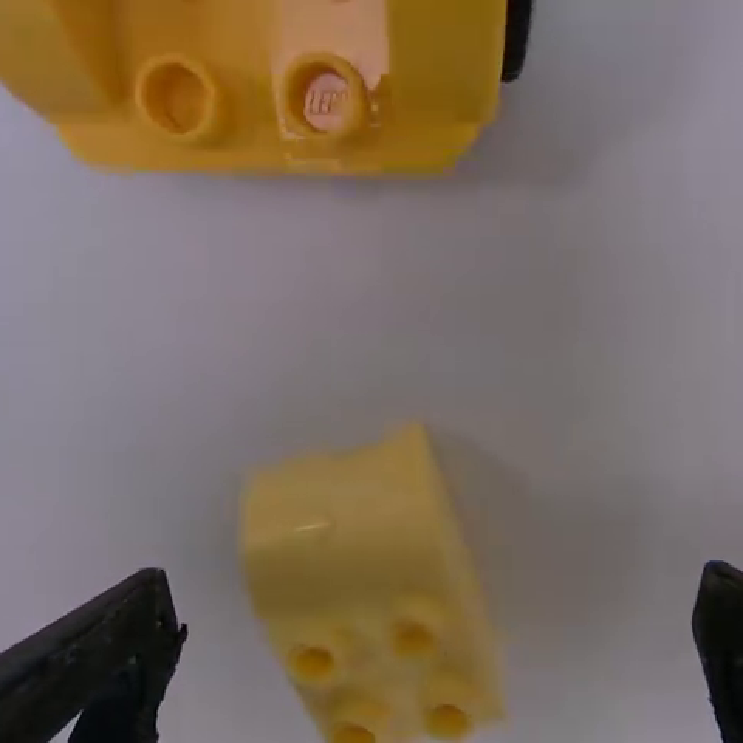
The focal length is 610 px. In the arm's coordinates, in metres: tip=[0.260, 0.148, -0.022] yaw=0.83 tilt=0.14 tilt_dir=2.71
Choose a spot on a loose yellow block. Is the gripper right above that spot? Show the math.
Loose yellow block: at (355, 542)
Spot straight below the gripper: (436, 601)
Gap right in the picture ≈ -0.011 m
Gap up in the picture ≈ 0.015 m
Picture right, in the arm's axes = (cos(yaw), sin(yaw)) = (cos(0.83), sin(0.83)) = (0.675, 0.738)
Picture up, in the arm's axes = (-sin(yaw), cos(yaw)) = (-0.738, 0.675)
Move = gap right × picture right + gap up × picture up = -0.011 × (0.675, 0.738) + 0.015 × (-0.738, 0.675) = (-0.018, 0.002) m
New position = tip + move = (0.260, 0.148) + (-0.018, 0.002) = (0.242, 0.150) m
Length of the move = √((-0.018)² + 0.002²) = 0.018 m
Lined up (within 0.02 m)? 0.018 < 0.02, so yes
